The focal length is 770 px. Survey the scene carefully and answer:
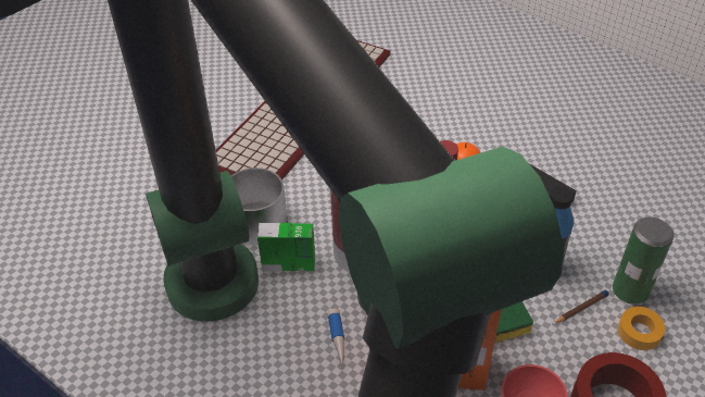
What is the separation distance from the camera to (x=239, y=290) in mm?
1069

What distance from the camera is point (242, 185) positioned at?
119.6cm

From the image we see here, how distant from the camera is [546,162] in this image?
4.238 feet

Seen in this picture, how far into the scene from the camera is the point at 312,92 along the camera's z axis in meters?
0.49

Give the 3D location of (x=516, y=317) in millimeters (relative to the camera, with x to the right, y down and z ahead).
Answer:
(223, 161, 1041)

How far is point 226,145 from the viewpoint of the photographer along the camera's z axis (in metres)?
1.31

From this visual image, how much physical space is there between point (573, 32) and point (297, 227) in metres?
0.80

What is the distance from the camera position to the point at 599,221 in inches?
47.08

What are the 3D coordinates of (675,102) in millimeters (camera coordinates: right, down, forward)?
(599, -178, 1401)

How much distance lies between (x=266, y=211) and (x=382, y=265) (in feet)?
2.33

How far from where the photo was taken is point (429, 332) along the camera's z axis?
450 mm

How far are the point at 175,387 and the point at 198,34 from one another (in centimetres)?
80.1

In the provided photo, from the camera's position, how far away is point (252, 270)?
43.08 inches

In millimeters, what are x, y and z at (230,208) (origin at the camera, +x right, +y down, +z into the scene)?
(-152, 12, 982)

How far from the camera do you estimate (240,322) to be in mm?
1075
